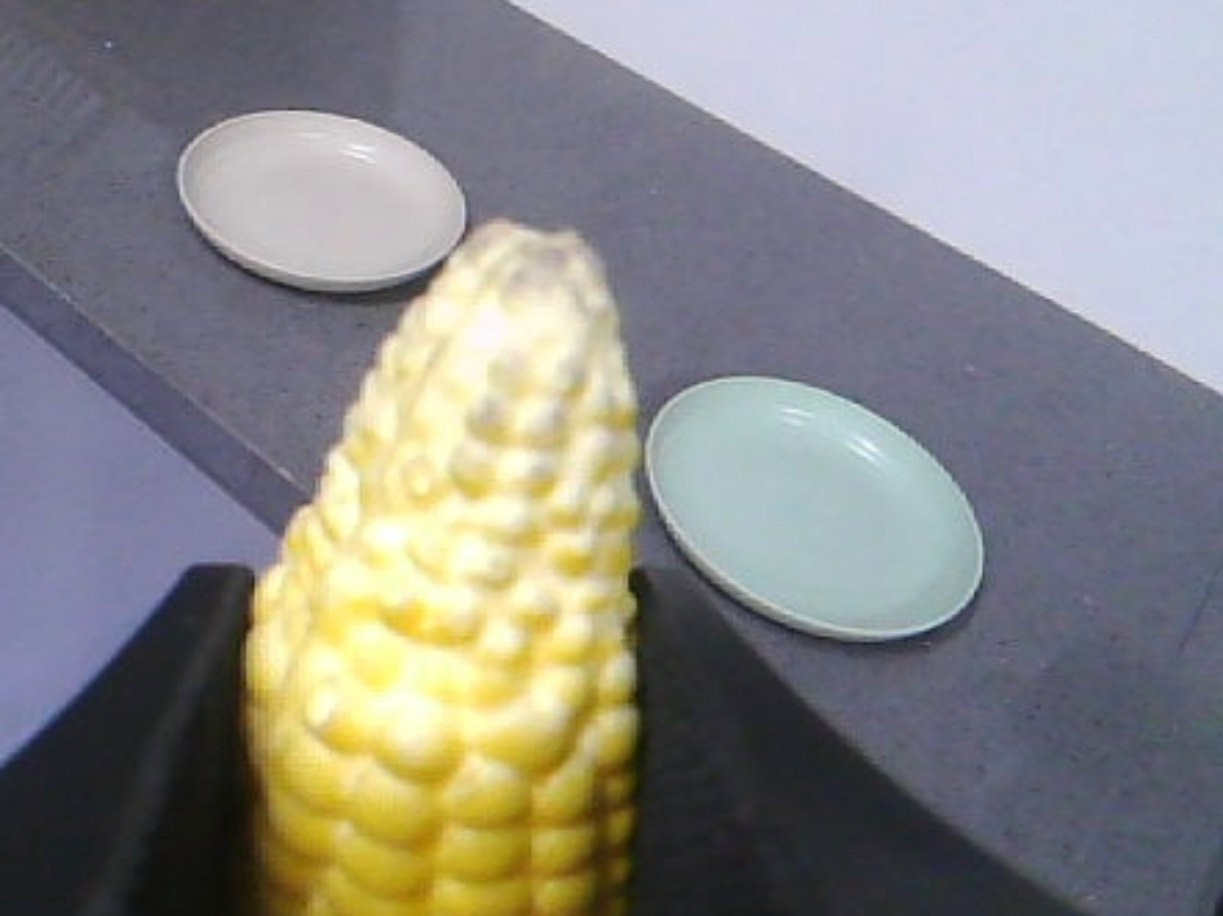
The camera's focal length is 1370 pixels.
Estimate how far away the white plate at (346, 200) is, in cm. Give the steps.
True size ≈ 19.1 cm
Opposite edges: (184, 200), (463, 200)
Size in pixels = 463 - 184 = 279 px
Depth = focal length * true size / size in pixels = 1370 * 19.1 / 279 = 93.8 cm
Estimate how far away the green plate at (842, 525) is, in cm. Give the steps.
True size ≈ 19.6 cm
Opposite edges: (650, 429), (974, 591)
Size in pixels = sqrt((974 - 650)^2 + (591 - 429)^2) = 362 px
Depth = focal length * true size / size in pixels = 1370 * 19.6 / 362 = 74.2 cm
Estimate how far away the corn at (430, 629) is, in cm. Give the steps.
True size ≈ 3.0 cm
Opposite edges: (253, 626), (629, 633)
Size in pixels = sqrt((629 - 253)^2 + (633 - 626)^2) = 376 px
Depth = focal length * true size / size in pixels = 1370 * 3.0 / 376 = 10.9 cm
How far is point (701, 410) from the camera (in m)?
0.844
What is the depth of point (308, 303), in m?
0.881
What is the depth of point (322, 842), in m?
0.099
